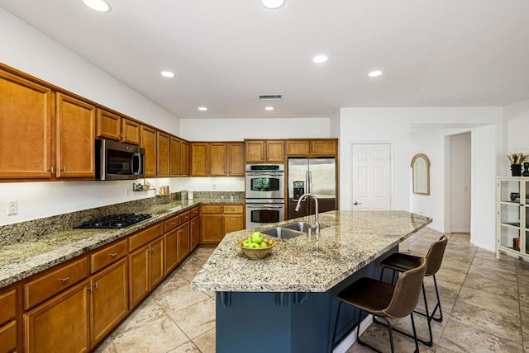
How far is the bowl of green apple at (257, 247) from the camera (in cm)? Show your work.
Edges: (247, 257), (272, 238)
Actual size ≈ 20.3 cm
Apparent size = √((272 - 247)² + (257 - 238)²) = 31 px
Focal length ≈ 230 px
Depth = focal length × actual size / apparent size = 230 × 20.3 / 31 = 150.6 cm
